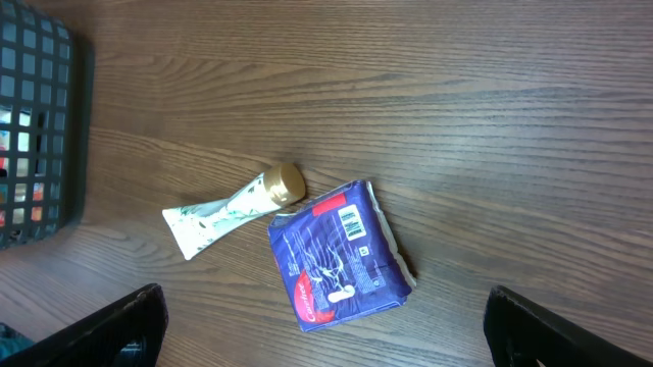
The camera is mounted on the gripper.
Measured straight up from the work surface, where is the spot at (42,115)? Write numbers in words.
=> seven centimetres
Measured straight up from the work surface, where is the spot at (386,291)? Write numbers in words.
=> five centimetres
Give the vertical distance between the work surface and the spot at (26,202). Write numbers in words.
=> nine centimetres
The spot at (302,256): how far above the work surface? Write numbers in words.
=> six centimetres
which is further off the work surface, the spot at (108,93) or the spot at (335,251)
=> the spot at (335,251)
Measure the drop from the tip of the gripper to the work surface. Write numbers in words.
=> twenty-eight centimetres
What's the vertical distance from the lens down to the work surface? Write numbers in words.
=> thirty-seven centimetres
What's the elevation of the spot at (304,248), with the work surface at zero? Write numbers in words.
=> six centimetres
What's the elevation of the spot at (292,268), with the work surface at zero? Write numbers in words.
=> six centimetres
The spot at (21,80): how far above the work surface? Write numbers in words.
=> ten centimetres
